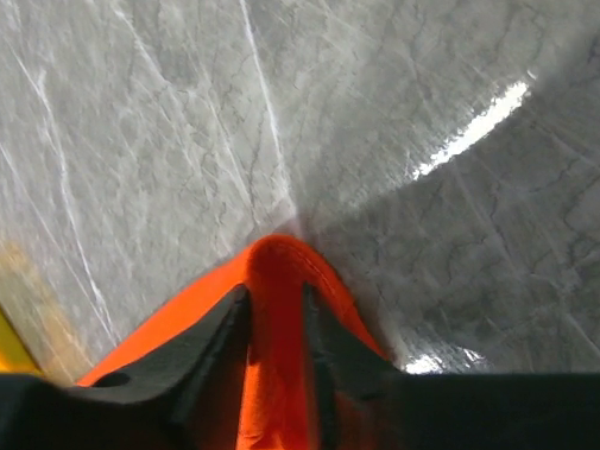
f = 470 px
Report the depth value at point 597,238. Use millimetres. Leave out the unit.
89
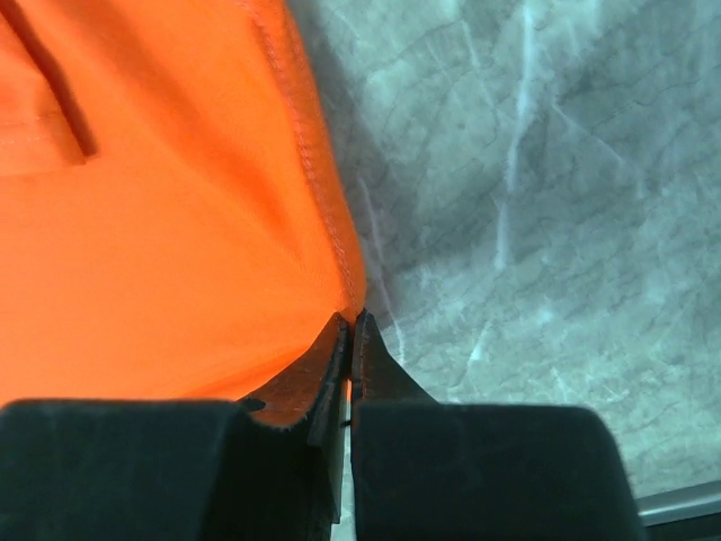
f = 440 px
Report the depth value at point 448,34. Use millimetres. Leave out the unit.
123
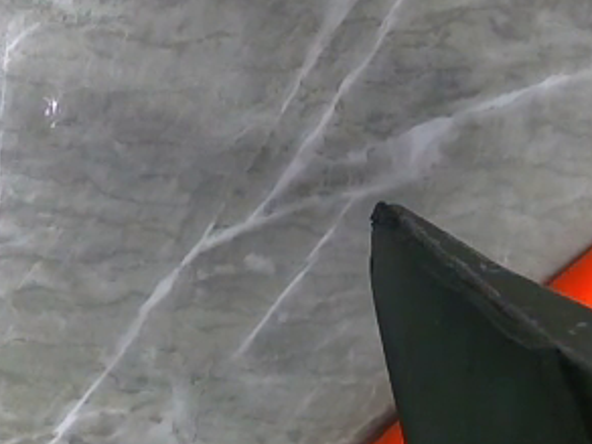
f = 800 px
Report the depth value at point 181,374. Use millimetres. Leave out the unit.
237
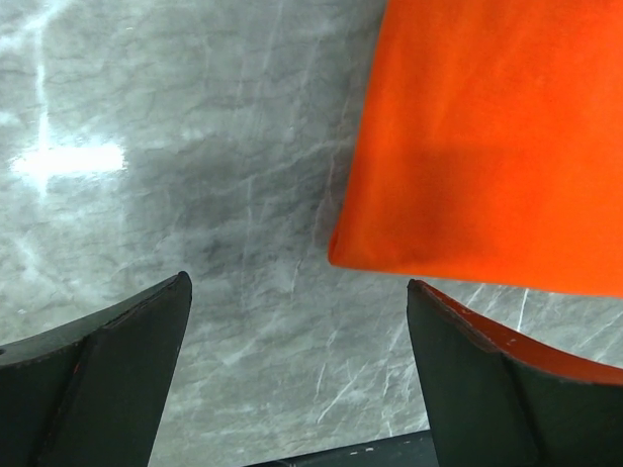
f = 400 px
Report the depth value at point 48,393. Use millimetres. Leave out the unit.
71
